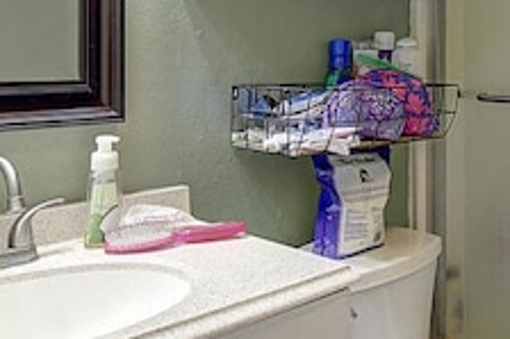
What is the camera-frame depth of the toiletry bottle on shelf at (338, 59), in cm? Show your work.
Edges: (339, 37), (336, 86)
True size across the line of sight ≈ 10.9 cm
Size in the image = √((339 - 336)² + (86 - 37)²) = 49 px
Focal length ≈ 700 px
Depth = focal length × true size / size in the image = 700 × 10.9 / 49 = 155.7 cm
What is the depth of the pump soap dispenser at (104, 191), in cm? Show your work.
Edges: (108, 134), (100, 247)
True size across the line of sight ≈ 17.7 cm
Size in the image = √((108 - 100)² + (247 - 134)²) = 113 px
Depth = focal length × true size / size in the image = 700 × 17.7 / 113 = 109.6 cm
